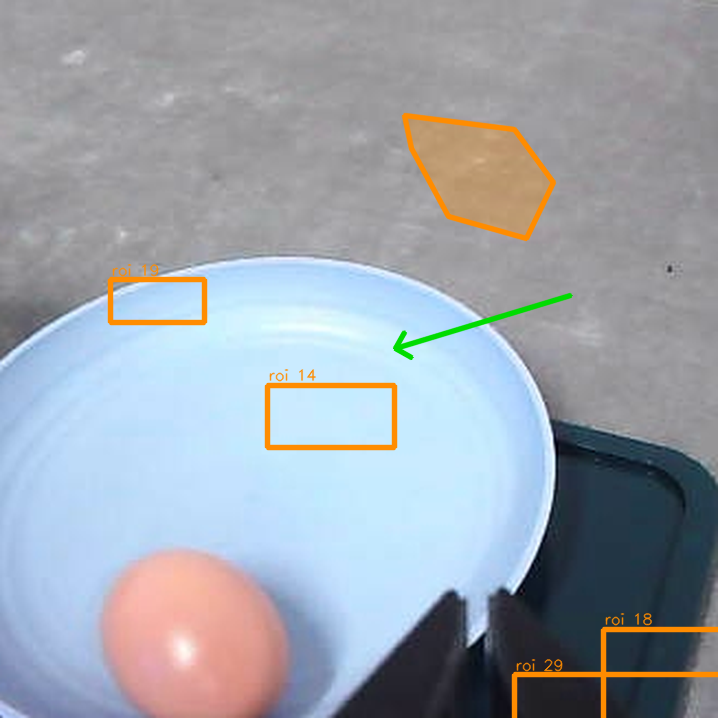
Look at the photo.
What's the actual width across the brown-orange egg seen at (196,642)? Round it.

Best guess: 5 centimetres.

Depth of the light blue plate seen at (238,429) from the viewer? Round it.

Somewhere near 36 centimetres.

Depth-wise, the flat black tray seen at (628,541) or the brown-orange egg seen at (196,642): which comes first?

Closer: the brown-orange egg

